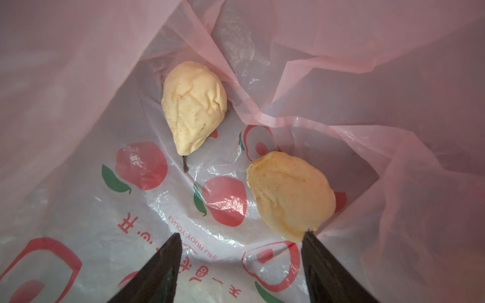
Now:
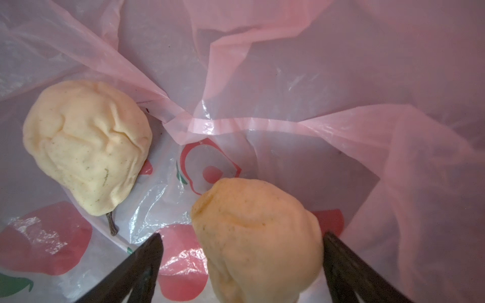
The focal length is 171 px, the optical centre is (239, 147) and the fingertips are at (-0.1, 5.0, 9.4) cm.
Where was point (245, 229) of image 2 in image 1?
[293, 179]
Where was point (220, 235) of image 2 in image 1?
[277, 180]
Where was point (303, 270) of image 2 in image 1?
[325, 210]
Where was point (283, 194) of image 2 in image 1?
[315, 168]
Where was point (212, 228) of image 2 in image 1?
[271, 175]
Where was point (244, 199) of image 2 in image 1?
[293, 163]
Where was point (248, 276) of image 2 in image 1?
[291, 204]
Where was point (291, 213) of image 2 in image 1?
[321, 178]
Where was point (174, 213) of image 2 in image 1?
[228, 169]
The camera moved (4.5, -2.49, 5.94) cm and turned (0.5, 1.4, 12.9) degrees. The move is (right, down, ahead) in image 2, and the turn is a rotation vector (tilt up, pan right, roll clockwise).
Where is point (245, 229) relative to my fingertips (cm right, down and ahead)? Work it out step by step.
In image 1: (293, 179)
Lens distortion: small
Without the rotation = (293, 179) rotated by (-0.5, -1.4, -12.9) degrees = (294, 168)
Disparity in y = 168 - 229 = -61 px
Pixels from centre = 168 - 147 = 21 px
Depth = (focal length · move down - pixels from centre · move ahead) / disparity = (171 · (-2.49) - 21 · 5.94) / (-61) = (-425.79 - 124.74) / (-61) = -550.53 / (-61) = 9.0 cm
Right of the camera ≈ 0.3 cm
Down from the camera ≈ 4.1 cm
Offset = (right, down, depth) - fingertips = (0.3, 4.1, 9.0) - (-0.1, 5.0, 9.4) = (0.4, -0.9, -0.4) cm
Between the fingers? maybe
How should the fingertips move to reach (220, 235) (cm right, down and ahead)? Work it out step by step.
In image 1: (277, 180)
Lens distortion: small
Without the rotation = (277, 180) rotated by (-0.5, -1.4, -12.9) degrees = (279, 173)
Disparity in y = 173 - 235 = -62 px
Pixels from centre = 173 - 147 = 26 px
Depth = (focal length · move down - pixels from centre · move ahead) / disparity = (171 · (-2.49) - 26 · 5.94) / (-62) = (-425.79 - 154.44) / (-62) = -580.23 / (-62) = 9.4 cm
Right of the camera ≈ -1.0 cm
Down from the camera ≈ 4.5 cm
Offset = (right, down, depth) - fingertips = (-1.0, 4.5, 9.4) - (-0.1, 5.0, 9.4) = (-0.9, -0.5, 0.0) cm
Between the fingers? yes
